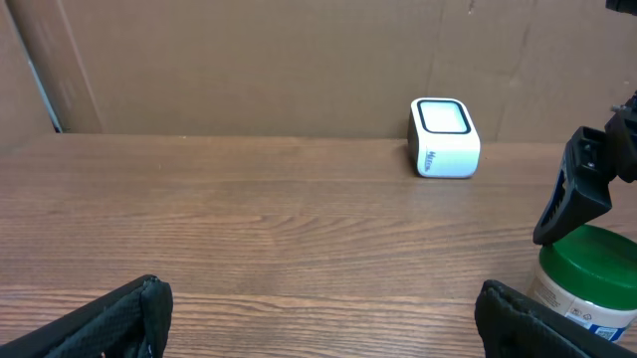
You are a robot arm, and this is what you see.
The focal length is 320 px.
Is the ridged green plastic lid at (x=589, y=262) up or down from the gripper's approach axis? down
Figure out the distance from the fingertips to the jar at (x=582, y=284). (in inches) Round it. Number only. 9
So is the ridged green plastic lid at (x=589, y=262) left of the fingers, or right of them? right
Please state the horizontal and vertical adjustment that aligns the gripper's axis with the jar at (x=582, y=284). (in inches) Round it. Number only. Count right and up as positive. (7, -3)
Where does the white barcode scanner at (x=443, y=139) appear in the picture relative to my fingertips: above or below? above
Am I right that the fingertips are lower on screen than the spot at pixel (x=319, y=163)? yes
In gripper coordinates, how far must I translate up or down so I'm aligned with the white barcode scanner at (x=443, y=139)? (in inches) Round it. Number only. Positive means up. -3
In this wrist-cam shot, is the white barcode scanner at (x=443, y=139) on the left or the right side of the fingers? right
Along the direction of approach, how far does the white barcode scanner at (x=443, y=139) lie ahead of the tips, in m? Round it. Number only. 0.38
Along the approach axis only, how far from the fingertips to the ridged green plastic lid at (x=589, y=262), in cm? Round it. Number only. 10
